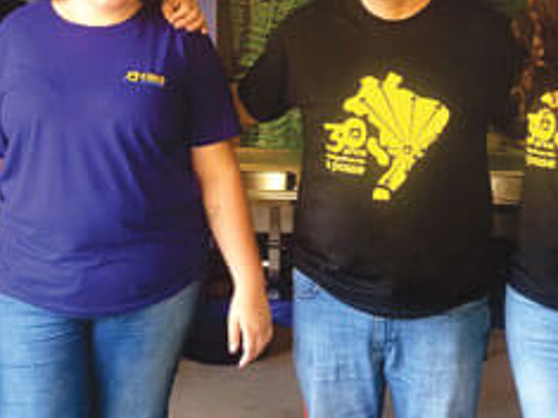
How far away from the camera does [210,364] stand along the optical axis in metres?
3.88

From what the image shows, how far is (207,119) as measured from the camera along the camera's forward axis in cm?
198

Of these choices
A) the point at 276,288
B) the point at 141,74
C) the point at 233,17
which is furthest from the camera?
the point at 233,17

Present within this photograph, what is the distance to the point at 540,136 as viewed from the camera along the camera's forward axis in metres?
1.91

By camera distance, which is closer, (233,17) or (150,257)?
(150,257)

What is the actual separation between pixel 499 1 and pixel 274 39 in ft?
4.86

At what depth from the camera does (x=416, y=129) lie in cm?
194

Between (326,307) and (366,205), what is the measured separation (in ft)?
0.62

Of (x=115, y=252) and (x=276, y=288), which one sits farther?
(x=276, y=288)

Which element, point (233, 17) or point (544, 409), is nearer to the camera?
point (544, 409)

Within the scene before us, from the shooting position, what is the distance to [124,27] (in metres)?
1.91

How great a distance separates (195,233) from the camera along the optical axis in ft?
6.67

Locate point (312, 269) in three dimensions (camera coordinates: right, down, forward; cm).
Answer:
(6, 10, 203)

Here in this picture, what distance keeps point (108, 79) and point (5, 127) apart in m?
0.19

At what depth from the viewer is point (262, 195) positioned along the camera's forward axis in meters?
2.79

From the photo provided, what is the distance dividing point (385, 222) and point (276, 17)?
1.68 meters

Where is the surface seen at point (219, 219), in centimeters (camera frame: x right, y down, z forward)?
(-10, 2, 207)

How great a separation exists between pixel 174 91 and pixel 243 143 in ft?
5.32

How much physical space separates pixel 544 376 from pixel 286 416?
1706mm

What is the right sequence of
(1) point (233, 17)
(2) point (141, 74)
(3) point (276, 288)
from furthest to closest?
(1) point (233, 17)
(3) point (276, 288)
(2) point (141, 74)

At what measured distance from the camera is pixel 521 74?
1965 millimetres

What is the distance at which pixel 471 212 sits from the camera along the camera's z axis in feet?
6.48

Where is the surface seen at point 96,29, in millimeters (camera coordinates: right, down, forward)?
(-293, -287, 1898)
